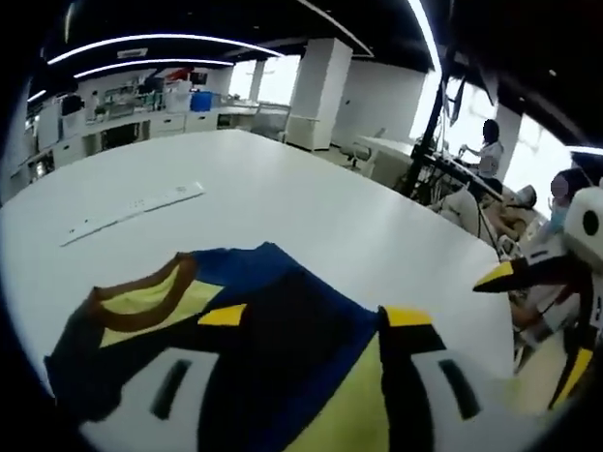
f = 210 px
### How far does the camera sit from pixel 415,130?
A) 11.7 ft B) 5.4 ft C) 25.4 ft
A

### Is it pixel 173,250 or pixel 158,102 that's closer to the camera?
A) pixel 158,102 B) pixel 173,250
B

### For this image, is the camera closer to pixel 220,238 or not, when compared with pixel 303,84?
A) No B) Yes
B

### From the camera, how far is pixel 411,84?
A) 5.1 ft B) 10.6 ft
B

